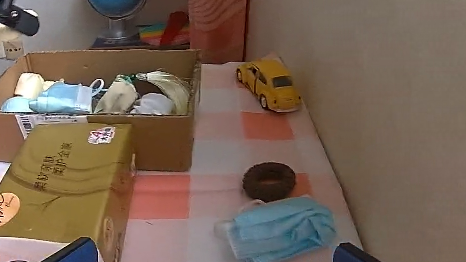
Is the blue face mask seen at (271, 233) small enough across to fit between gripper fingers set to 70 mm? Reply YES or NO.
YES
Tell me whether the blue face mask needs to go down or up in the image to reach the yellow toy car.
up
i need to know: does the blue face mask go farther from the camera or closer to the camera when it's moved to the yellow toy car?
farther
